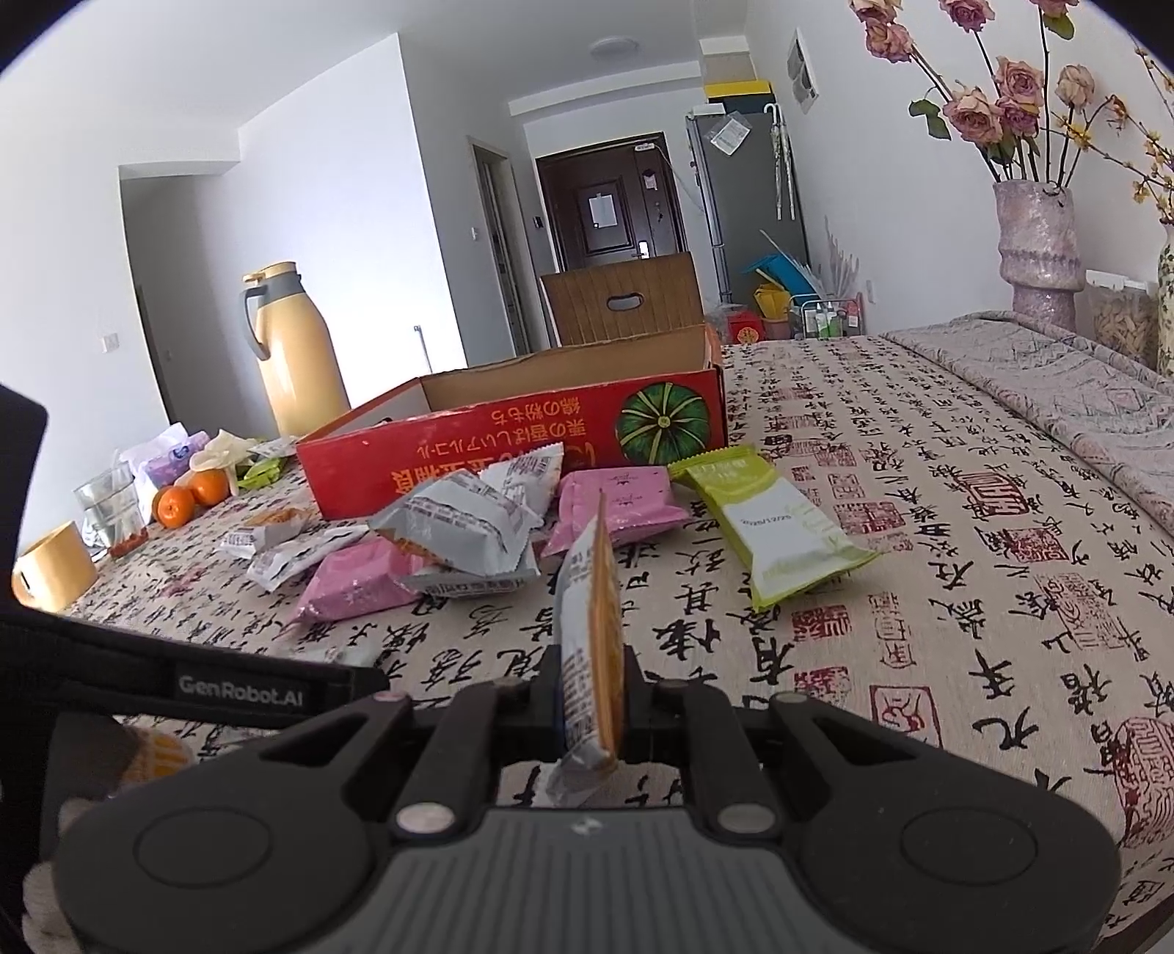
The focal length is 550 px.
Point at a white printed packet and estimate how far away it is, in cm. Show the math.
Location: (454, 521)
Opposite edges: (408, 494), (518, 562)
Span in pixels = √((518 − 408)² + (562 − 494)²) = 129 px
True span ≈ 6.1 cm
Distance = focal length × true span ÷ span in pixels = 550 × 6.1 ÷ 129 = 26.0 cm
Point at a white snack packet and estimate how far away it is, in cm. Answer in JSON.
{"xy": [299, 555], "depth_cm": 31.8}
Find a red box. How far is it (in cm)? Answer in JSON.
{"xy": [601, 395], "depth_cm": 32.7}
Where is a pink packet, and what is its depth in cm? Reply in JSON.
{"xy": [642, 508], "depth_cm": 27.8}
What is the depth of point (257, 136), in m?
2.373
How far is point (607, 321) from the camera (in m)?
1.310
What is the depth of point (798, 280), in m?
2.381
